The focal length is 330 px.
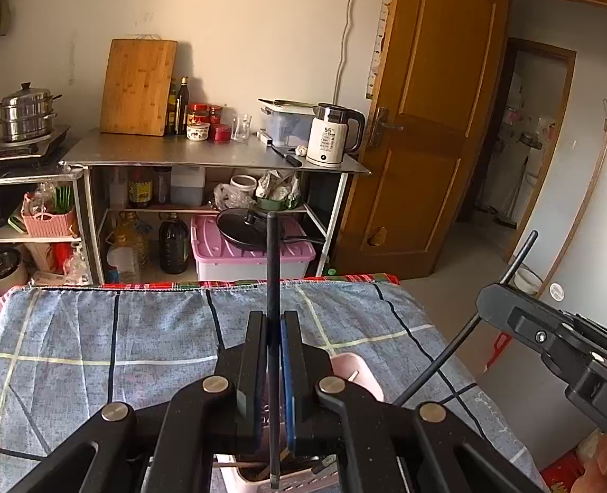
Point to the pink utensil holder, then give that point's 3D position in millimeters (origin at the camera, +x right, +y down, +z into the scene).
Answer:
(356,371), at (56, 128, 314)

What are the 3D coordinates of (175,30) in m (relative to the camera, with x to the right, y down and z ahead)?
(-0.548, -0.954, 1.121)

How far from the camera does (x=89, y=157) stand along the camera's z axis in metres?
0.93

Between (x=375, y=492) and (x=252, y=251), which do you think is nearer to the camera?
(x=375, y=492)

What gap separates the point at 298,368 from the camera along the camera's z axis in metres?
0.09

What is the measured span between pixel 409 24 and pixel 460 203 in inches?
43.72

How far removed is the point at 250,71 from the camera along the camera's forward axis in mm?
1348

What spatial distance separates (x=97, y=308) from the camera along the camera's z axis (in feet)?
1.44

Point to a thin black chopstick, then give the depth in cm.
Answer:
(273,268), 13.3 cm

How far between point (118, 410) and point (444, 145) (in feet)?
5.76

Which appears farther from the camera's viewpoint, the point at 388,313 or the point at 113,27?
the point at 113,27

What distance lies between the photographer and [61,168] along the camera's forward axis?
0.87 meters

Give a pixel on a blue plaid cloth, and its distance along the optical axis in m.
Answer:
(79,342), 0.379 m

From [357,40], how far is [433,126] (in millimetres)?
587

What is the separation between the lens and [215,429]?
0.221ft

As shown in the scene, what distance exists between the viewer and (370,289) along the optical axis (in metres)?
0.64

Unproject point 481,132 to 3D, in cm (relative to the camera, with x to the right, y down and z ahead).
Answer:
(102.5, -63.0, 157.3)

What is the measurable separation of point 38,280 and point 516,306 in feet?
5.50

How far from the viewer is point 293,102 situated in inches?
53.30

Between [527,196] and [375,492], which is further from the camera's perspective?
[527,196]
